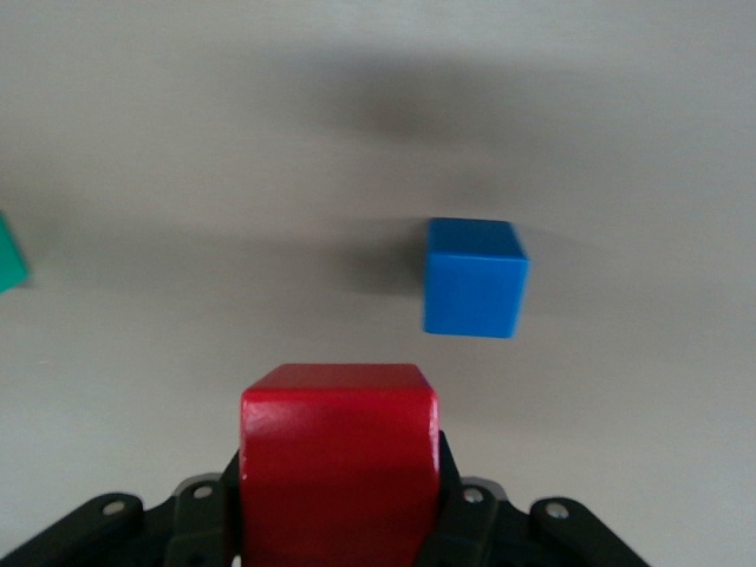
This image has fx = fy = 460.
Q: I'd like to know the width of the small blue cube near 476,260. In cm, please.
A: I'd put it at 5.0 cm.
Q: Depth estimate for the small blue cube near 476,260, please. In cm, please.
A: Close to 22.7 cm.
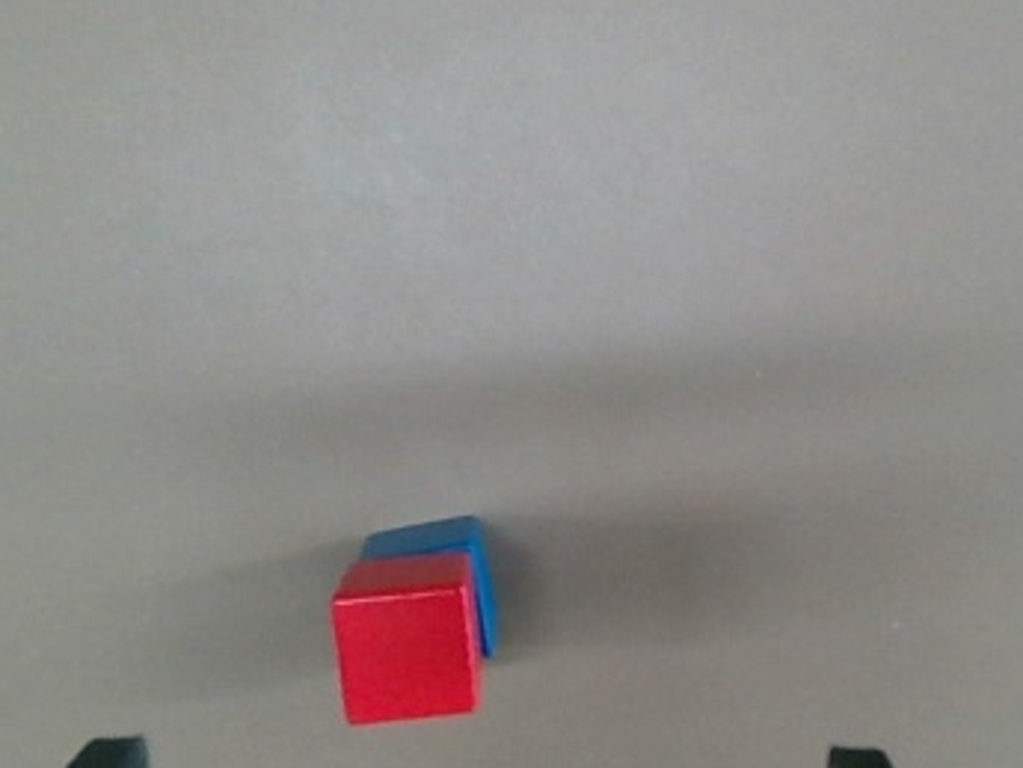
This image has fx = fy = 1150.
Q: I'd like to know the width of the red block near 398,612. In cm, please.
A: I'd put it at 5.1 cm.
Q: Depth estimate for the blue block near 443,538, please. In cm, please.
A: Close to 48.4 cm.
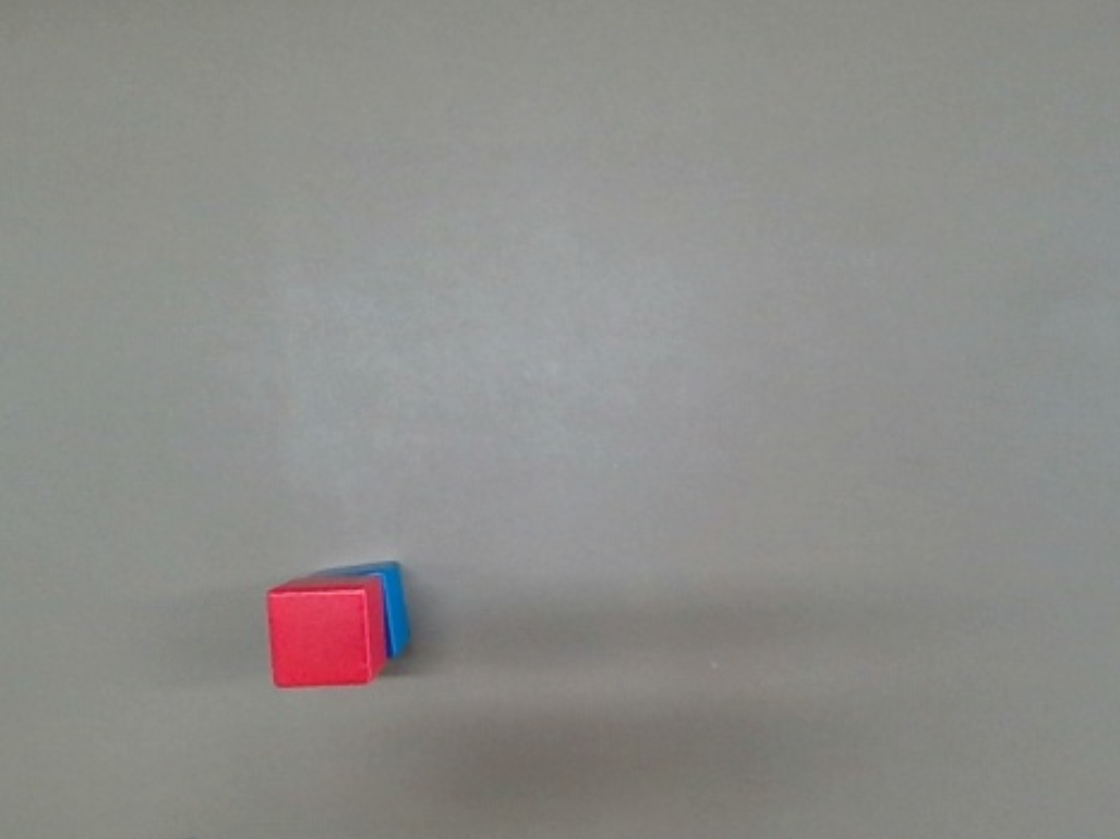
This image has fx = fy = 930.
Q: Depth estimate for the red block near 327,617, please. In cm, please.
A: Close to 45.3 cm.
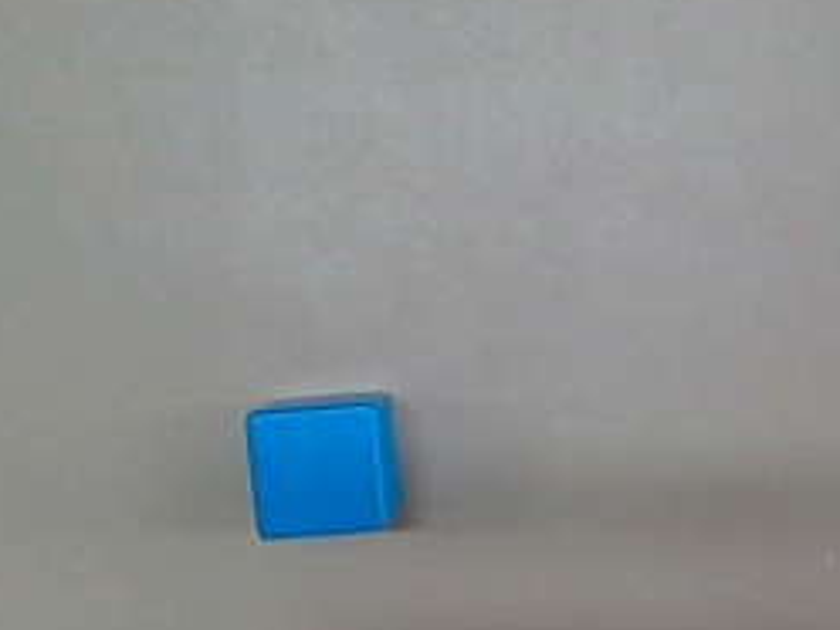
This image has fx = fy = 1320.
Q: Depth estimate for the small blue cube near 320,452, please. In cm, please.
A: Close to 49.7 cm.
